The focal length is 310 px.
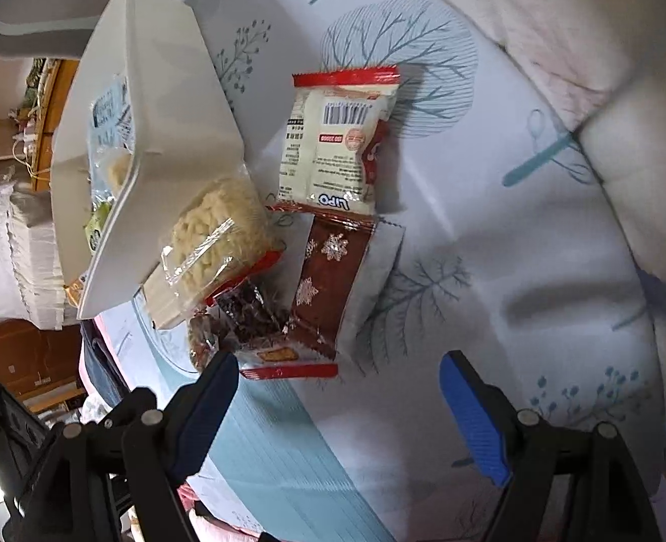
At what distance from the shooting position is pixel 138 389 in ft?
0.524

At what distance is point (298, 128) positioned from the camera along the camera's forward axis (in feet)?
0.534

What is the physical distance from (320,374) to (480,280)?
121 millimetres

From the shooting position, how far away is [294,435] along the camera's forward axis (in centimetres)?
23.4

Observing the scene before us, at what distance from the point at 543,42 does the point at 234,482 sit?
0.497 m

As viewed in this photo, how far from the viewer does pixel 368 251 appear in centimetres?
16.7

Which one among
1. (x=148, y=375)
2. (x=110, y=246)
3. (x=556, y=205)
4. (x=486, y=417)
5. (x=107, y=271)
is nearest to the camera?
(x=486, y=417)

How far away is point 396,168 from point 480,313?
8.6 cm

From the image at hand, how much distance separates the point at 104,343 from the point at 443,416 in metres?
1.205

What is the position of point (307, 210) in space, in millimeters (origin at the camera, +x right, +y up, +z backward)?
(-14, 33, -169)

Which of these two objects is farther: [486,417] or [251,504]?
[251,504]

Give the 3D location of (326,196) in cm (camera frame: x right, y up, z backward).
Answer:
(-0.3, 3.9, -15.9)

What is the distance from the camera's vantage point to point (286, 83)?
0.175m

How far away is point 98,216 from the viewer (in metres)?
0.248

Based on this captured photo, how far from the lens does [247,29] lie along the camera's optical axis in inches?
7.12

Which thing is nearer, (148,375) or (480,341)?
(480,341)

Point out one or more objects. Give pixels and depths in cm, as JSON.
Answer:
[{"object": "nut pack", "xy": [202, 342], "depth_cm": 21.5}, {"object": "yellow puffs", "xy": [212, 236], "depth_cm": 18.8}, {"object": "brown packet", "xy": [333, 286], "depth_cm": 16.9}, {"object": "tray", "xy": [162, 125], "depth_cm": 13.7}]

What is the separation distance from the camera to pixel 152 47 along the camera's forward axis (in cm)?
14.7
